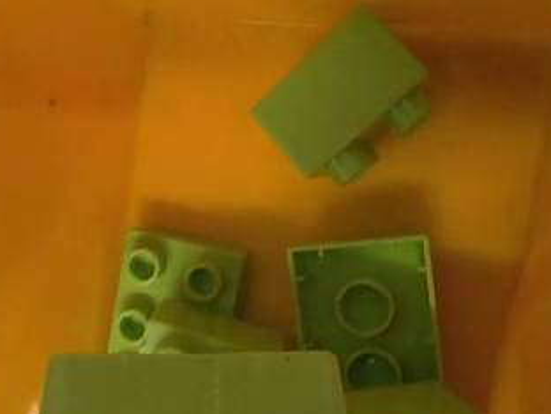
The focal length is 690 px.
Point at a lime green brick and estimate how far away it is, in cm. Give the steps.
Position in the image: (163, 266)
Edge pixels: (119, 289), (235, 310)
Apparent size = sqrt((235 - 119)^2 + (310 - 289)^2) = 118 px
Real size: about 3.1 cm
Distance = focal length * real size / apparent size = 690 * 3.1 / 118 = 18.1 cm
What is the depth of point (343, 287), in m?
0.159
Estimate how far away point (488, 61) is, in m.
0.155
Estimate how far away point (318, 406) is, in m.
0.072
